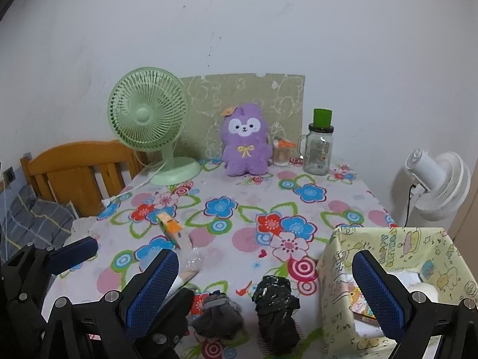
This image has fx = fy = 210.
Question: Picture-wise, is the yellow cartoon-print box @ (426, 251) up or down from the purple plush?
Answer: down

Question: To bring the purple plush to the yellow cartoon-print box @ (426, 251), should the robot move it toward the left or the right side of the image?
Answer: right

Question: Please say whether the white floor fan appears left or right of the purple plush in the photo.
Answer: right

